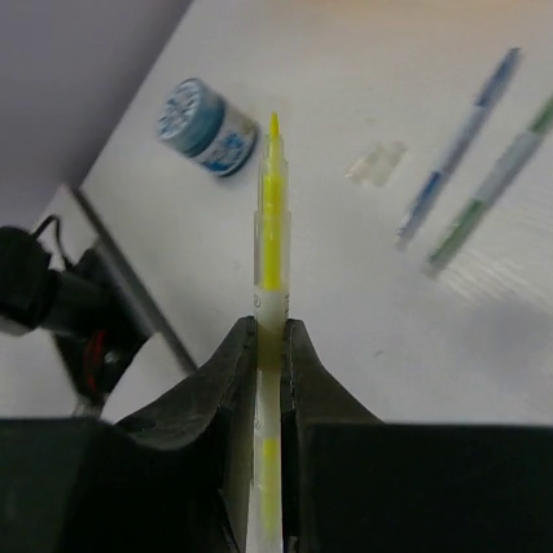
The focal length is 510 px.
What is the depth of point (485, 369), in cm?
26.5
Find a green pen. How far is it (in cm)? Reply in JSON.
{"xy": [519, 152], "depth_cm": 29.4}
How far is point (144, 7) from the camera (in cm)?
69.4
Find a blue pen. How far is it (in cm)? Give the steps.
Pixel: (416, 214)
Endpoints: (397, 243), (518, 49)
Apparent size = sqrt((518 - 397)^2 + (243 - 49)^2) = 229 px
True size ≈ 14.5 cm
Depth = focal length * true size / apparent size = 510 * 14.5 / 229 = 32.3 cm
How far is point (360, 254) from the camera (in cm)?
34.6
